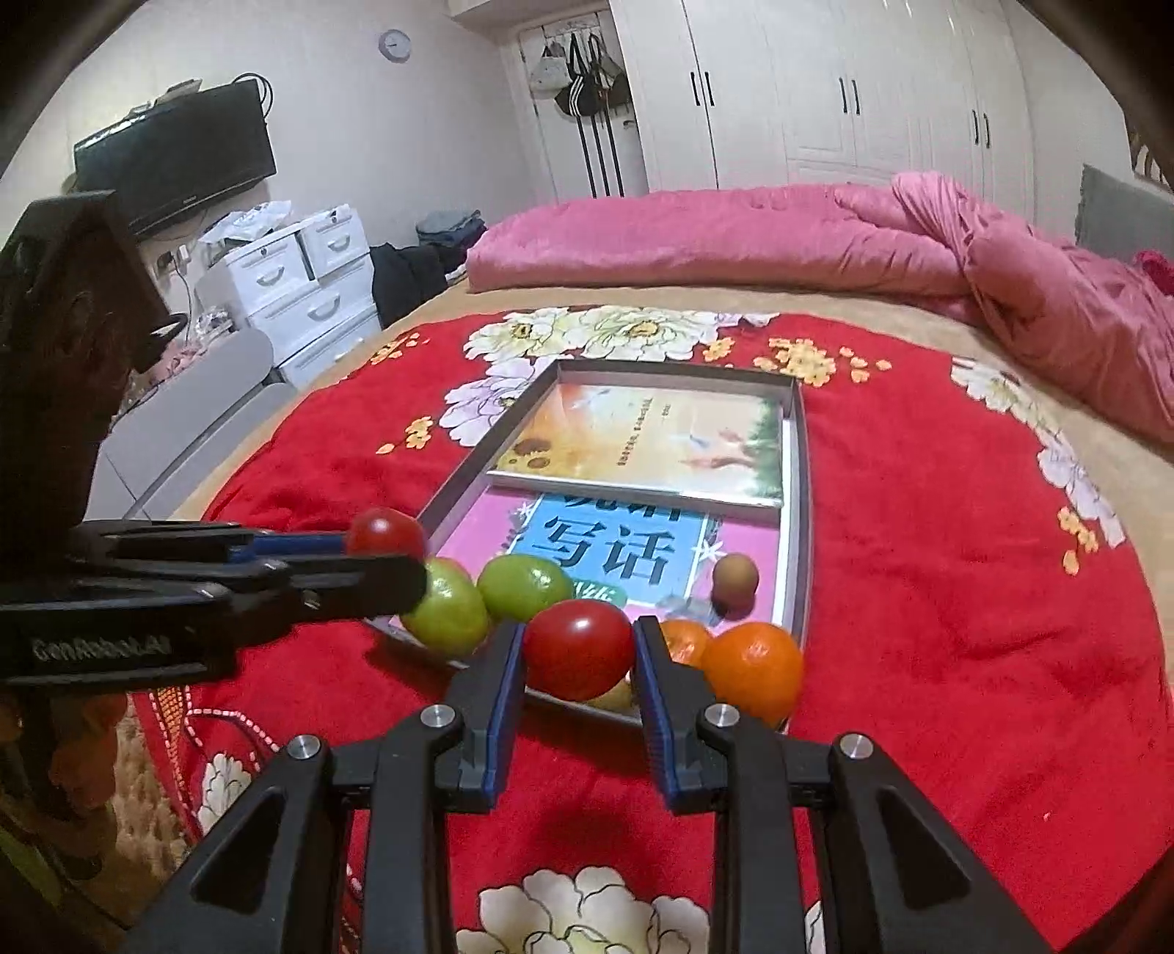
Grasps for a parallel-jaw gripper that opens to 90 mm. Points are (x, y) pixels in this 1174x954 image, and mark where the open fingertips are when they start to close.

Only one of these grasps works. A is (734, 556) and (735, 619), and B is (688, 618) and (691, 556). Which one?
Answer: A

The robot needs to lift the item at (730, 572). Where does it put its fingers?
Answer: [[692, 580], [777, 591]]

